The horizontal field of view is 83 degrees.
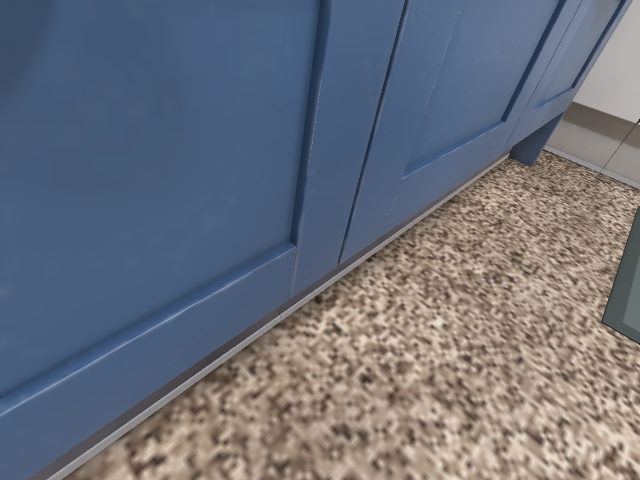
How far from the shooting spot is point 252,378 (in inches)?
15.67

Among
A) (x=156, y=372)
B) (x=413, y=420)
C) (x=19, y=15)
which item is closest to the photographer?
(x=19, y=15)

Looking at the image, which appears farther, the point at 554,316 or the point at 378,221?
the point at 554,316

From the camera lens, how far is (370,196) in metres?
0.302

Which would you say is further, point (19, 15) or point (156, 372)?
point (156, 372)

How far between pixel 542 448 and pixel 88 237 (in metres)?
0.471

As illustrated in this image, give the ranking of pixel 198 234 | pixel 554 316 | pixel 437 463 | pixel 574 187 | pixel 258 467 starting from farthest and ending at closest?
1. pixel 574 187
2. pixel 554 316
3. pixel 437 463
4. pixel 258 467
5. pixel 198 234

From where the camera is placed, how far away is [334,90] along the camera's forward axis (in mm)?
194

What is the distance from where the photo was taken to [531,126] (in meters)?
0.648

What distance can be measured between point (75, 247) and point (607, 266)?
2.659ft

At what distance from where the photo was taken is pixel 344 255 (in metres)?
0.330

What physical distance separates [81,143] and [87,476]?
12.76 inches

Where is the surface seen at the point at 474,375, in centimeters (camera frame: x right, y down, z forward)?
(19.0, 16.7, 44.4)

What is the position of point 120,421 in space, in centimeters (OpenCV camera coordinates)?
(-18.1, 16.5, 32.7)

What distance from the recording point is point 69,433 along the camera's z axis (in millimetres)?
187

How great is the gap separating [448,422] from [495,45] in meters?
0.390

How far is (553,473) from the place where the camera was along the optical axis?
37.1 cm

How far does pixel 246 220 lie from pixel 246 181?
0.027 m

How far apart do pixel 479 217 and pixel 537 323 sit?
25.5cm

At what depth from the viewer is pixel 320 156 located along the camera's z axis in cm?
21.7

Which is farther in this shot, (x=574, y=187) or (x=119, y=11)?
(x=574, y=187)

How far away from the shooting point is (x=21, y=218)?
123mm

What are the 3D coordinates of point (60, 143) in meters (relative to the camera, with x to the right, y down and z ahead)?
(-0.086, -0.032, 0.119)
